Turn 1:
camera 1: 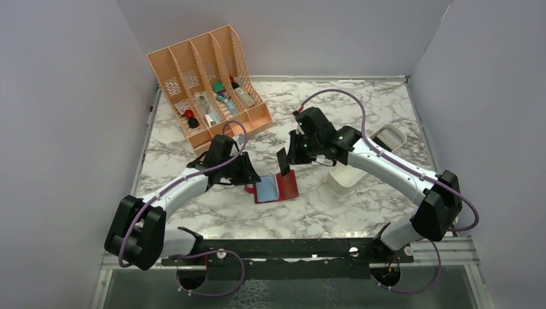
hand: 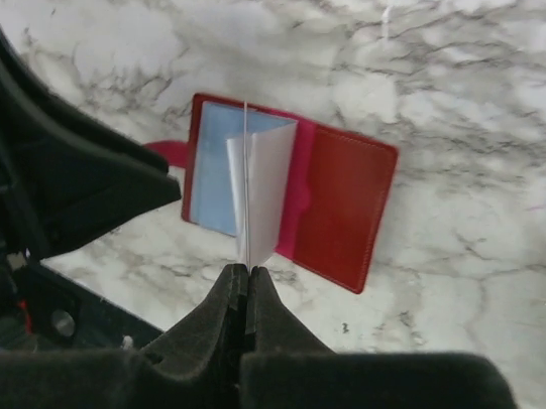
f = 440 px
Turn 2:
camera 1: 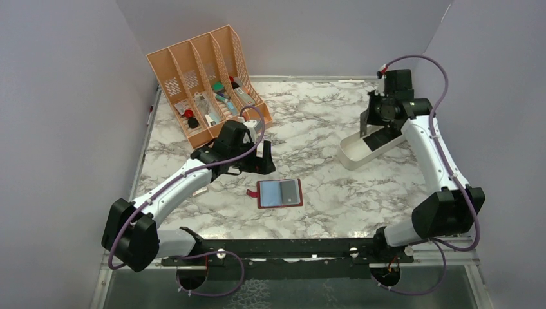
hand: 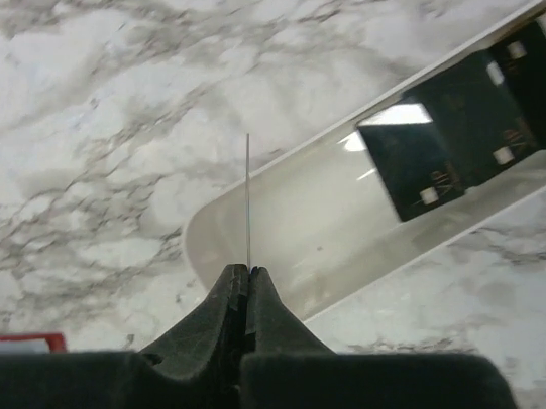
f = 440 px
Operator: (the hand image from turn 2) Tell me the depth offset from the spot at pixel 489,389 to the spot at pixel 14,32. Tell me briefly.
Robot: The gap is 32.6 cm.
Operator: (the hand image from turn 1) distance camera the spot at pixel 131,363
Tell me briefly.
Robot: Around 3.4 cm.
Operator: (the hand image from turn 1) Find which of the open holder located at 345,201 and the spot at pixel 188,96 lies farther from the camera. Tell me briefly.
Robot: The spot at pixel 188,96 is the farther one.
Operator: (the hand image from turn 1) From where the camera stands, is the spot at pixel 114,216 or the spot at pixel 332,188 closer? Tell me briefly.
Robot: The spot at pixel 114,216 sits closer.
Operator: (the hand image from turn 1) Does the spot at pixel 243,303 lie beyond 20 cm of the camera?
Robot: No
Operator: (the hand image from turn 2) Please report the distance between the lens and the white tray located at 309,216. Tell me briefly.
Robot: It's 35.3 cm away.
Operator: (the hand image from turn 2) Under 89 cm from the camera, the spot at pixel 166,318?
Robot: Yes
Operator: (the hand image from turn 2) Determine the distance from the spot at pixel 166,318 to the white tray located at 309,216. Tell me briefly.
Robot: Best guess: 15.2 cm.
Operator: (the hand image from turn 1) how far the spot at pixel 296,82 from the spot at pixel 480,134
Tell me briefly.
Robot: Estimated: 12.0 cm.
